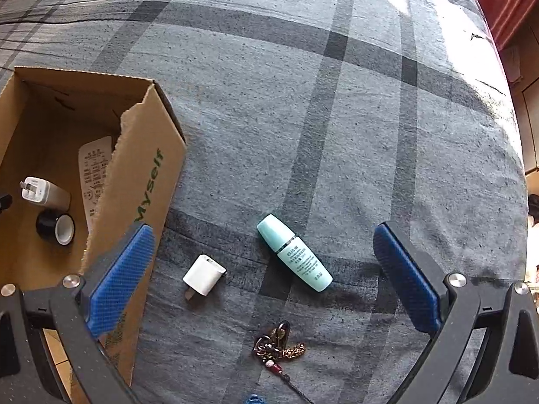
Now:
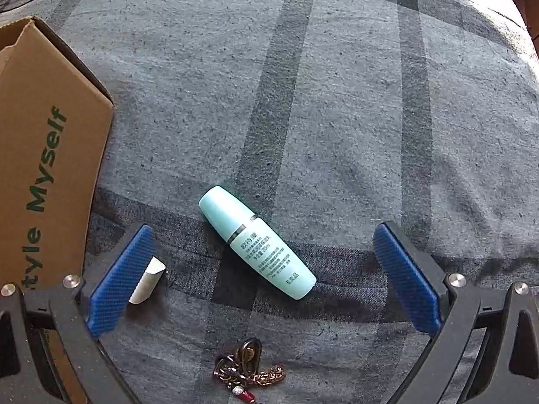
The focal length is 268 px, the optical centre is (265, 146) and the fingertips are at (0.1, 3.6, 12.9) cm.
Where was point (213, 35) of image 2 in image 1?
[264, 100]
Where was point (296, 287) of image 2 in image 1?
[320, 282]
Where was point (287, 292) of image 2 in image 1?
[314, 286]
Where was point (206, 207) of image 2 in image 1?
[263, 228]
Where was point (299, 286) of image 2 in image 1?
[322, 282]
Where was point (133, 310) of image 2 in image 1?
[196, 302]
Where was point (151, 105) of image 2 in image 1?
[218, 150]
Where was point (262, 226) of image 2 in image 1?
[300, 242]
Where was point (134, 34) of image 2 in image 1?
[198, 87]
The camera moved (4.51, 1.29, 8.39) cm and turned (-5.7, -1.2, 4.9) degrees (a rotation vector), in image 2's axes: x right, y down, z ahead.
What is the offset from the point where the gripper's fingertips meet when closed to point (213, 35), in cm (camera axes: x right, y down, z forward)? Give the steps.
Same point in image 1: (264, 100)
Lens distortion: too large to triangulate
Estimated depth ≈ 21.7 cm
Right of the camera ≈ -4.6 cm
Down from the camera ≈ -9.7 cm
Offset = (right, down, depth) − fingertips = (-4.6, -9.7, 21.7) − (0.1, 3.6, 12.9) = (-4.7, -13.3, 8.8) cm
Between the fingers? no
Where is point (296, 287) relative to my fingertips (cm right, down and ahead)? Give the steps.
Same point in image 1: (320, 282)
Lens distortion: too large to triangulate
Estimated depth ≈ 14.1 cm
Right of the camera ≈ 1.8 cm
Down from the camera ≈ 8.3 cm
Offset = (right, down, depth) − fingertips = (1.8, 8.3, 14.1) − (0.1, 3.6, 12.9) = (1.7, 4.7, 1.2) cm
Between the fingers? no
